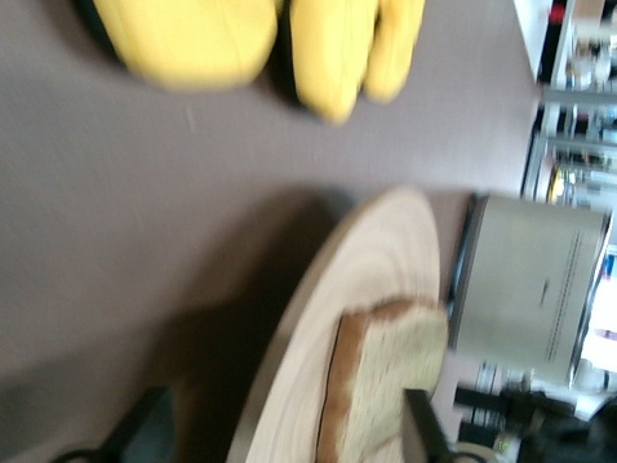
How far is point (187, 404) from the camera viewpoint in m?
0.215

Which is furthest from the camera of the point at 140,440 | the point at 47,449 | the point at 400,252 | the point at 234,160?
the point at 400,252

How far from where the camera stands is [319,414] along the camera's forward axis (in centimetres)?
25.5

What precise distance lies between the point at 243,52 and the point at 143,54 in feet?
0.134

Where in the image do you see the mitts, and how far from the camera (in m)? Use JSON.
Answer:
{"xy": [251, 0], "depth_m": 0.173}

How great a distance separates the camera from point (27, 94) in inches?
5.14

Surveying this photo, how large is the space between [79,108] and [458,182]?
54.2 centimetres

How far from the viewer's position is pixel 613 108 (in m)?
1.159

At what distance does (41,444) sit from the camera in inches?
6.05

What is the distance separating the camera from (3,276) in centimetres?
13.4

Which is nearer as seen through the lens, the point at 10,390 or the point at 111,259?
the point at 10,390

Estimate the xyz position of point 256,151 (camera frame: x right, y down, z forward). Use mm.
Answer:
(-23, -36, 225)

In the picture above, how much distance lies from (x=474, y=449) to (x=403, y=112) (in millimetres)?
289

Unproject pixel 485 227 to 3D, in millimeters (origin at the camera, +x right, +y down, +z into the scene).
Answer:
(249, -5, 696)

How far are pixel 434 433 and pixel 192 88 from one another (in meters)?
0.139

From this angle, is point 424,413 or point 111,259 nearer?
point 424,413

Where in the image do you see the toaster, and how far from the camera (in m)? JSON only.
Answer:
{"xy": [533, 290], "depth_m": 0.667}

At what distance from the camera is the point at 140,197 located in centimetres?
17.0

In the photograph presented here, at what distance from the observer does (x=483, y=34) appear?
589mm

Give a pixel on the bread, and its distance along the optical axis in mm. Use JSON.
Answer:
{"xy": [378, 379], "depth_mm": 277}
